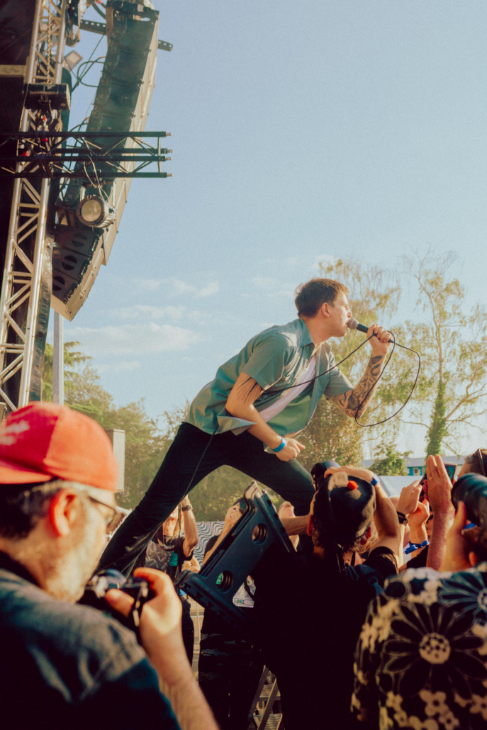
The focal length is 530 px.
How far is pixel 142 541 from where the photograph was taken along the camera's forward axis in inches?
115

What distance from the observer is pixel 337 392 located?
3.57 metres

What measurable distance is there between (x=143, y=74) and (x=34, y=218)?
3.19m

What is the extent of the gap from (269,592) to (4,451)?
109 cm

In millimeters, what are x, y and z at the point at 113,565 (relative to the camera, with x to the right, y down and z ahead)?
(-692, 1068, 2826)

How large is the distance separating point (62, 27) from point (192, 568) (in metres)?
8.23

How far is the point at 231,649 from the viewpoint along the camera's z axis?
2211 millimetres

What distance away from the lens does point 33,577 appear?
0.84 metres

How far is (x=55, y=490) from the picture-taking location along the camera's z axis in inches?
34.5

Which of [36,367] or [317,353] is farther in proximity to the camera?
[36,367]

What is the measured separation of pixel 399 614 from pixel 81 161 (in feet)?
26.7

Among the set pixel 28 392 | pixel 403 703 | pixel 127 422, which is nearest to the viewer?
pixel 403 703

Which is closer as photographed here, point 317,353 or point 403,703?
point 403,703

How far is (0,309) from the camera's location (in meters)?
7.25

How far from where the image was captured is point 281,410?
3180mm

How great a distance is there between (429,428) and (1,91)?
1844 centimetres

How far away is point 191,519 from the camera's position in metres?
5.30

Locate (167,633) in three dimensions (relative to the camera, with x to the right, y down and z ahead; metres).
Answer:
(-0.12, 0.44, 0.86)

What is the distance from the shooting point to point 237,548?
65.5 inches

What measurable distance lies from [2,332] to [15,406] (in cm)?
103

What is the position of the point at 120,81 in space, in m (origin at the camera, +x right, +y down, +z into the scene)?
(-2.03, -4.67, 8.73)

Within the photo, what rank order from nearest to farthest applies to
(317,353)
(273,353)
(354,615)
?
(354,615)
(273,353)
(317,353)

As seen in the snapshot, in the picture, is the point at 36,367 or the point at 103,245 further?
the point at 103,245
